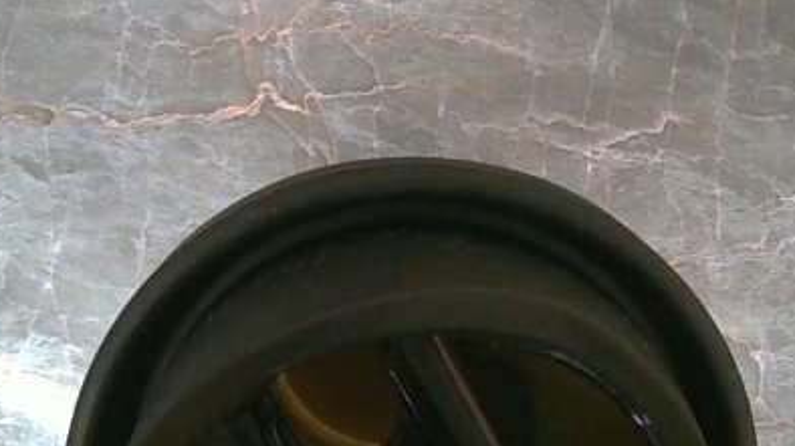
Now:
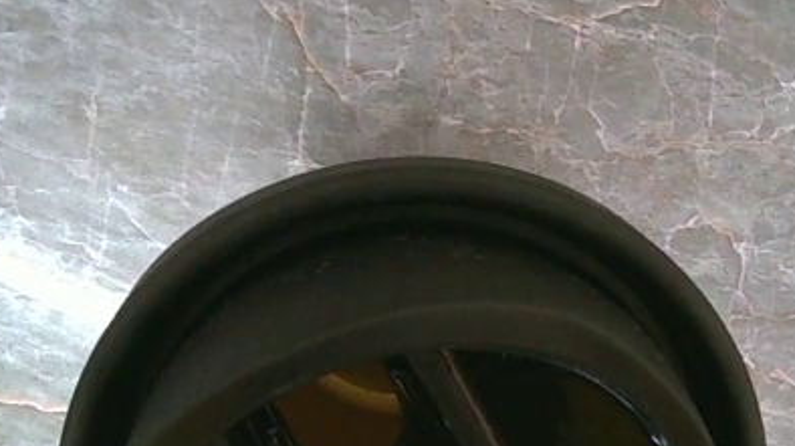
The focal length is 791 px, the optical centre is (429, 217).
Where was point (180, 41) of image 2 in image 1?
[224, 177]
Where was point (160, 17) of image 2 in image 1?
[206, 156]
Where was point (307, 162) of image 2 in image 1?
hidden
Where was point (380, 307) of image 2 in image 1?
moved
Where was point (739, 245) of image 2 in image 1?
[756, 353]
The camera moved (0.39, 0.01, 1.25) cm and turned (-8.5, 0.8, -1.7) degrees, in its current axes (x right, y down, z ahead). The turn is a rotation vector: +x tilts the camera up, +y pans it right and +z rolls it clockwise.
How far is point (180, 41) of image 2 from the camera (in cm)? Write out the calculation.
Same point in image 1: (224, 177)
Lens distortion: small
With the camera's turn undone = (224, 177) rotated by (8.5, -0.8, 1.7) degrees = (211, 51)
Parallax in x = 211 − 180 = 31 px
Pixels from centre = 211 − 429 = -218 px
Depth = (focal length × move right − pixels from centre × move ahead) / parallax = (791 × 0.39 − (-218) × 1.25) / 31 = (308.49 − (-272.5)) / 31 = 580.99 / 31 = 18.7 cm
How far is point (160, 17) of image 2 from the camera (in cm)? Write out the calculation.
Same point in image 1: (206, 156)
Lens distortion: small
With the camera's turn undone = (206, 156) rotated by (8.5, -0.8, 1.7) degrees = (192, 28)
Parallax in x = 192 − 160 = 32 px
Pixels from centre = 192 − 429 = -237 px
Depth = (focal length × move right − pixels from centre × move ahead) / parallax = (791 × 0.39 − (-237) × 1.25) / 32 = (308.49 − (-296.25)) / 32 = 604.74 / 32 = 18.9 cm
